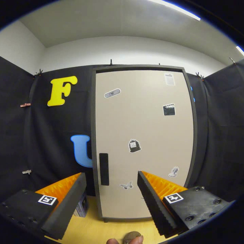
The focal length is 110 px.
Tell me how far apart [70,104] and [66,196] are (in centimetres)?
88.7

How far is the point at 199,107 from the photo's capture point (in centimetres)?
101.3

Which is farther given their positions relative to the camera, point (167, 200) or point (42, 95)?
point (42, 95)

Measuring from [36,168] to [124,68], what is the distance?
1.105 meters

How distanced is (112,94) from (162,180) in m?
0.350

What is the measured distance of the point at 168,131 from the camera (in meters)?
0.357

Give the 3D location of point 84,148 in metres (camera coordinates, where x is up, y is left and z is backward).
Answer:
(-0.240, 0.291, -0.803)

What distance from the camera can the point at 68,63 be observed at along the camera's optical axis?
0.944 metres

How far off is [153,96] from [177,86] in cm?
11.7

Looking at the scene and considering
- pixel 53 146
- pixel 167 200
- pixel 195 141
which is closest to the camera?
pixel 167 200

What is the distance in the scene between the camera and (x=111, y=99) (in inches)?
15.20

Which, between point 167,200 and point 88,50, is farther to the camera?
point 88,50

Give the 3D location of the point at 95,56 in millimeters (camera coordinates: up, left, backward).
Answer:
(817, 268, -976)

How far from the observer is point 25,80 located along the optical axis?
0.724 metres

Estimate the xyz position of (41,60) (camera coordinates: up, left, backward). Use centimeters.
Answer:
(94.3, 99.9, -93.1)

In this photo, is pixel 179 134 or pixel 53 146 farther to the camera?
pixel 53 146

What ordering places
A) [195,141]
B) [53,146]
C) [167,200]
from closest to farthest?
[167,200] < [195,141] < [53,146]

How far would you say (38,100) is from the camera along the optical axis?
0.806 meters

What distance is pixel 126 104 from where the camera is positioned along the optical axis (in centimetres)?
38.0

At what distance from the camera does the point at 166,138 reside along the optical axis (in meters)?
0.355

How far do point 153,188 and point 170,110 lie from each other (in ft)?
1.076

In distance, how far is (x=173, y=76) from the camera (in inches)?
14.83

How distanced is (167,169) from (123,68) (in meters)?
0.471
